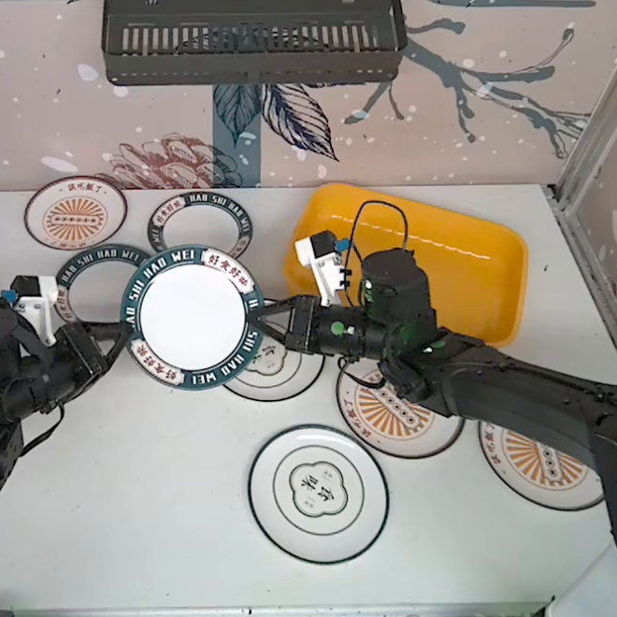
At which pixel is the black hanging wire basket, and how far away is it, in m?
(154, 38), 0.946 m
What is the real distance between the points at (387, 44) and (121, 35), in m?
0.37
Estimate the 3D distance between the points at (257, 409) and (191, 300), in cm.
21.5
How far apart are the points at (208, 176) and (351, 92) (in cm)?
29.4
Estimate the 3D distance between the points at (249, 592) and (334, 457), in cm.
20.3
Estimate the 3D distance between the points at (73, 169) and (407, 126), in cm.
59.5
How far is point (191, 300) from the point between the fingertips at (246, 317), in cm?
7.2
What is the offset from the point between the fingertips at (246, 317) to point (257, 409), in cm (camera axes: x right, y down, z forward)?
2.2, 14.1, 10.7
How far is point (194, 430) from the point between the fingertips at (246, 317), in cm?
19.4
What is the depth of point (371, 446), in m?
0.91
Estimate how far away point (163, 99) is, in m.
1.13
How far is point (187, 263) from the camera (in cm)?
85.9
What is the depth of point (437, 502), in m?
0.87
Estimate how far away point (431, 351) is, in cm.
69.2
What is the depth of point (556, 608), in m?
0.64
